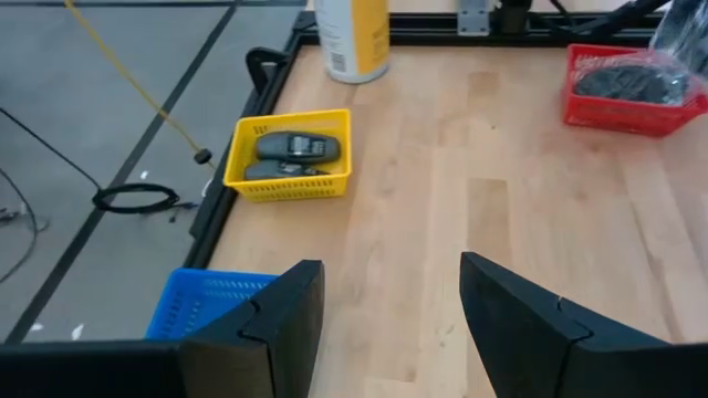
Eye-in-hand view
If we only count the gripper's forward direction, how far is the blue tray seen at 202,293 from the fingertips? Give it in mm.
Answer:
234 mm
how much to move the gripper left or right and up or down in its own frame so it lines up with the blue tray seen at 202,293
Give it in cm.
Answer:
left 17.8 cm and down 17.0 cm
